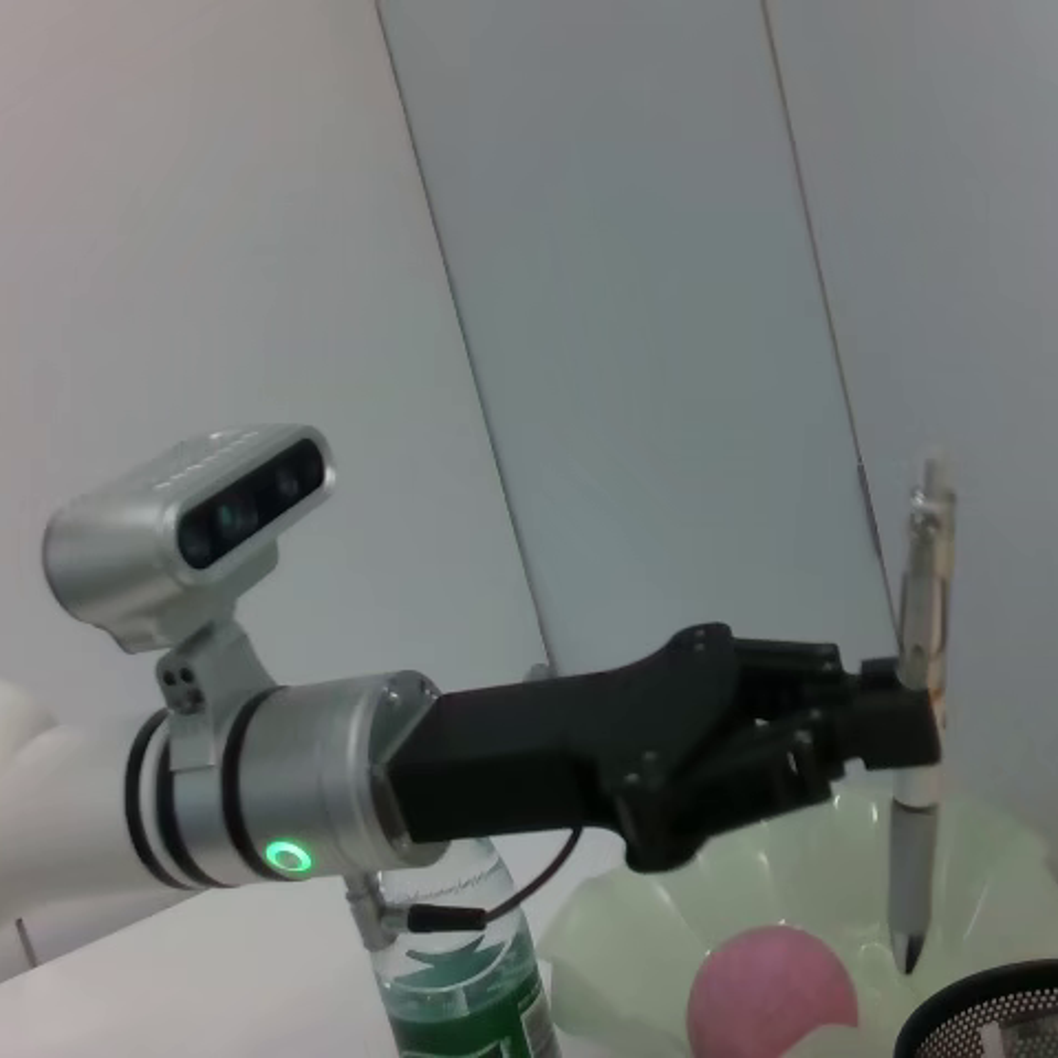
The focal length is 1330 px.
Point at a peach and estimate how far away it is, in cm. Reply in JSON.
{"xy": [772, 990], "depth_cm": 50.6}
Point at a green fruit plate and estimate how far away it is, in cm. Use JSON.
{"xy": [1003, 884], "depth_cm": 56.4}
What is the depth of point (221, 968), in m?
0.775
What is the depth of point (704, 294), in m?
0.710
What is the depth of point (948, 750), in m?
0.651
